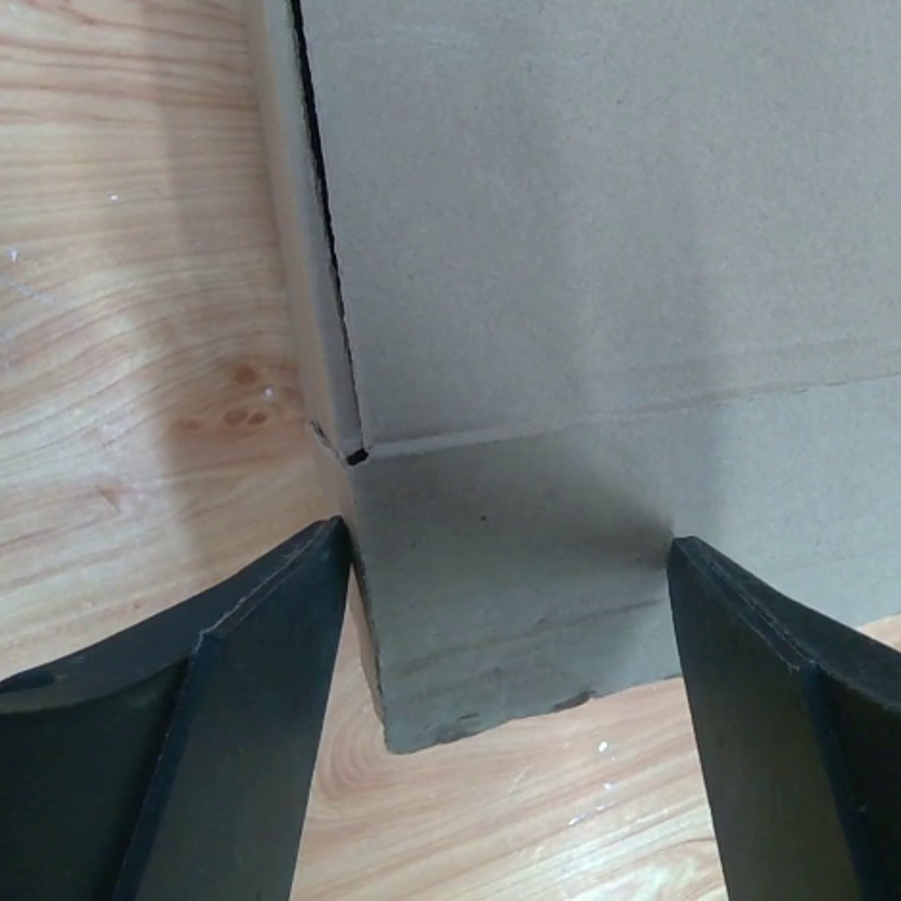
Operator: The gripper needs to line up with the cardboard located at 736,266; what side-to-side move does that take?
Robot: The TCP must translate sideways to align with the cardboard located at 736,266, by 1.8 in right.
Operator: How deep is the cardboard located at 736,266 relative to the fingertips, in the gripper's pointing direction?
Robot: Only counting the approach direction, the cardboard located at 736,266 is forward of the fingertip plane by 1.7 in.
